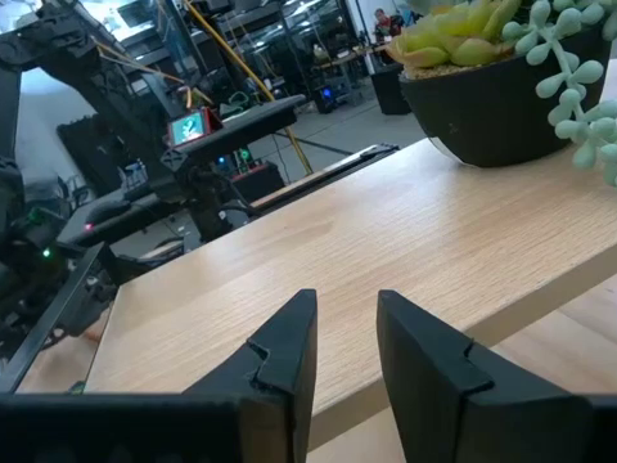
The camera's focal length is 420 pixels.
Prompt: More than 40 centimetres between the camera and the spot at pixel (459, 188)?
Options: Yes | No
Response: No

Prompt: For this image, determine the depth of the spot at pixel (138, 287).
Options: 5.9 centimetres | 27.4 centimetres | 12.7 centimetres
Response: 27.4 centimetres

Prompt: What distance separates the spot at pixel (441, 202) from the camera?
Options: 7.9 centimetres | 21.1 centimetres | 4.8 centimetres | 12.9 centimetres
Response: 21.1 centimetres

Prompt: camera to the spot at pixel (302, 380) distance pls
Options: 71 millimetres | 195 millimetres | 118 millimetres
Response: 71 millimetres

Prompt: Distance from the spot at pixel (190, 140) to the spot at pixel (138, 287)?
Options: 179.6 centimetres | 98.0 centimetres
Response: 98.0 centimetres

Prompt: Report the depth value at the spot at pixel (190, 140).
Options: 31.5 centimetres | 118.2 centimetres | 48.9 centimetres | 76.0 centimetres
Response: 118.2 centimetres

